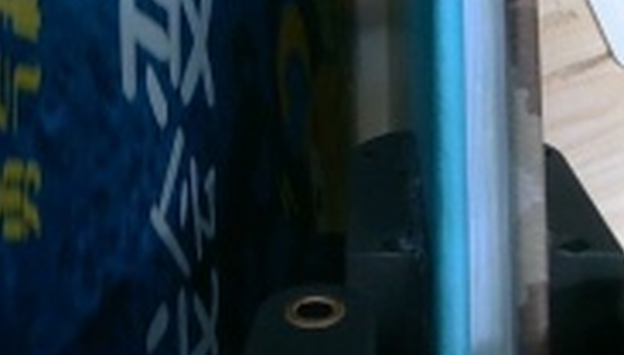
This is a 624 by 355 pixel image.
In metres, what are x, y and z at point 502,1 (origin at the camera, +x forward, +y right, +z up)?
(0.071, 0.019, 0.017)

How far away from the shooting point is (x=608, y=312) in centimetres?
7.4

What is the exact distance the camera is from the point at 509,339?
6.9 cm

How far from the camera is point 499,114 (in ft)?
0.23

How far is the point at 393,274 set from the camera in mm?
81

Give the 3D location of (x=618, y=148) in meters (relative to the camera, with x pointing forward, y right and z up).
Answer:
(0.325, 0.140, 0.013)

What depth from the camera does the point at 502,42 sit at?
71mm

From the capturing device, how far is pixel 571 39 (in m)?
0.33

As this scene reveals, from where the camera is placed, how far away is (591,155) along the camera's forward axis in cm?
32.6

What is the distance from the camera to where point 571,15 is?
1.082 ft

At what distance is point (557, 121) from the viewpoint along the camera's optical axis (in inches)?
12.91
